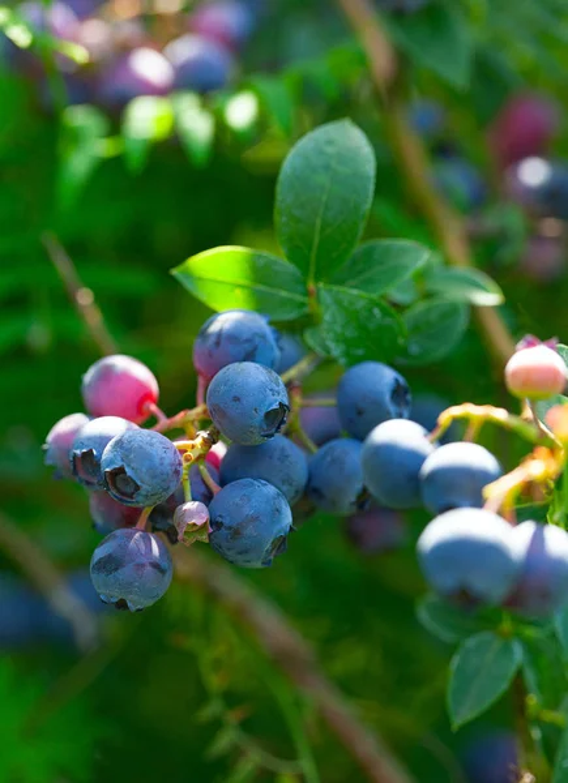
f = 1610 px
Input: Looking at this photo, what's the depth of the blueberry at (469, 556)? In cm, please. Answer in a sentence.
Output: It's about 25.5cm away.
Input: How far is the green leaf at (324, 197) located from the unripe pink berry at (119, 388)? In cm, please. Tell me briefly.
Output: Approximately 5.5cm.
Input: How distant is the blueberry at (469, 556) from point (238, 416)? In cm, please. Tell me briefly.
Output: Approximately 4.9cm.
Input: Tell me the distance from the viewpoint to the green leaf at (324, 197). In cm, please. Tell me briefly.
Output: Looks like 31.4cm.
Input: What distance is the unripe pink berry at (119, 388) from the camera at? In cm, please. Answer in a sentence.
Output: It's 30.1cm away.
Input: Which one is more distant from the lens: point (225, 522) or point (371, 42)? Answer in a sentence.
Output: Point (371, 42) is farther.
Input: Say the depth of point (238, 416). In cm, please. Tell me briefly.
Output: 27.9cm.
Input: Checking: how far is point (234, 662) from my camera right now? In cm, please. Answer in a sentence.
Output: The camera is 44.8cm from point (234, 662).
